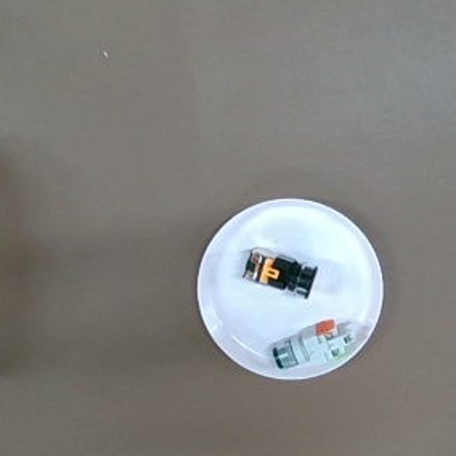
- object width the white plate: 18.5 centimeters
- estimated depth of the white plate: 63.8 centimeters
